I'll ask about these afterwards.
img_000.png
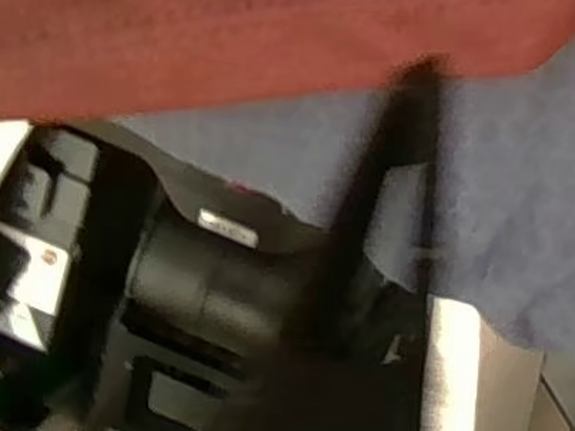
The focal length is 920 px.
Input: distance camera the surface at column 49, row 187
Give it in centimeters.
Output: 74.2 centimeters
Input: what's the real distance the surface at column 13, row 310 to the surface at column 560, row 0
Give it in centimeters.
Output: 69.9 centimeters
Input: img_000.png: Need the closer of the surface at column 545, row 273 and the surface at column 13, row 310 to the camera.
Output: the surface at column 545, row 273
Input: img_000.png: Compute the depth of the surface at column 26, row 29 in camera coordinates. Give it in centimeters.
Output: 20.3 centimeters
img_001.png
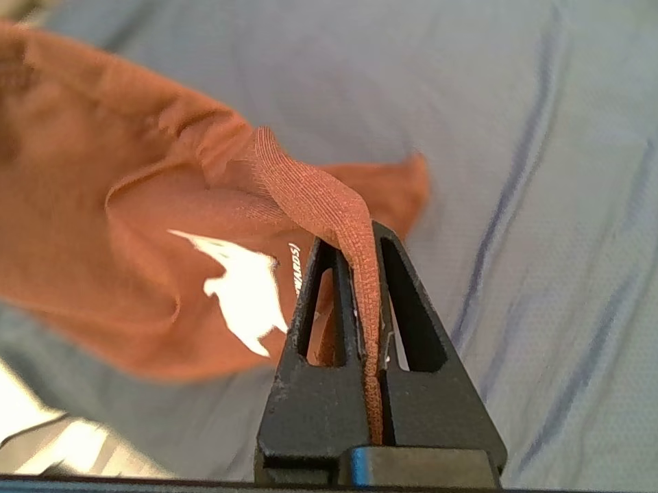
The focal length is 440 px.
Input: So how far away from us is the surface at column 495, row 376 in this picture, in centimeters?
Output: 44.1 centimeters
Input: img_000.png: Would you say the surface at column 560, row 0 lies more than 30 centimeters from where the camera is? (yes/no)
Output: no
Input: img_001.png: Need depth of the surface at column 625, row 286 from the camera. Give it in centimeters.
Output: 46.4 centimeters
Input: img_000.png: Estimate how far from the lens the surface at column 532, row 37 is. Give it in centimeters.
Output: 17.8 centimeters
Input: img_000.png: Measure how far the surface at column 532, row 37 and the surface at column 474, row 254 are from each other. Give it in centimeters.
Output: 7.8 centimeters
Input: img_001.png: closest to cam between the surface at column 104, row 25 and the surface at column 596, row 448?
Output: the surface at column 596, row 448
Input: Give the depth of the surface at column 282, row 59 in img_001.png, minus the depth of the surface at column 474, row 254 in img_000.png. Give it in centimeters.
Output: 30.8 centimeters
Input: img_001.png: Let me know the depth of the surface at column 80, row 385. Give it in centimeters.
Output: 44.7 centimeters
